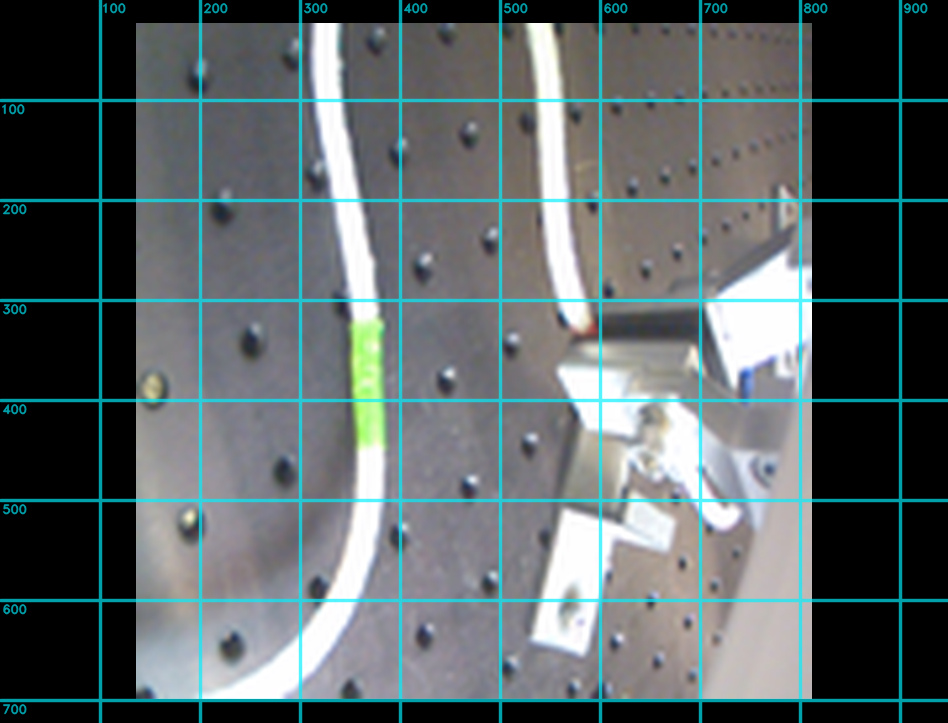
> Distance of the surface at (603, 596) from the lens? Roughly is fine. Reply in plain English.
It's roughly 194 millimeters from the lens.
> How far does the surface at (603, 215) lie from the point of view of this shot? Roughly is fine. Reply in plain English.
Its depth is about 193 millimeters.
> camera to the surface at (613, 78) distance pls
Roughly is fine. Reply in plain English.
About 199 millimeters.
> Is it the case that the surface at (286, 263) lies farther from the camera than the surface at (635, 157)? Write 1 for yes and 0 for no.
0
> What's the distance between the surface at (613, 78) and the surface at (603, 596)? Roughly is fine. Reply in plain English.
The distance is about 147 millimeters.
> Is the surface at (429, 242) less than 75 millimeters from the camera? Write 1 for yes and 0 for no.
0
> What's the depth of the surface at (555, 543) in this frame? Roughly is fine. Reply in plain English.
Roughly 175 millimeters from the viewpoint.
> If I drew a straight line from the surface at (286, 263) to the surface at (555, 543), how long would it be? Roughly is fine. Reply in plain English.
Best guess: 106 millimeters.
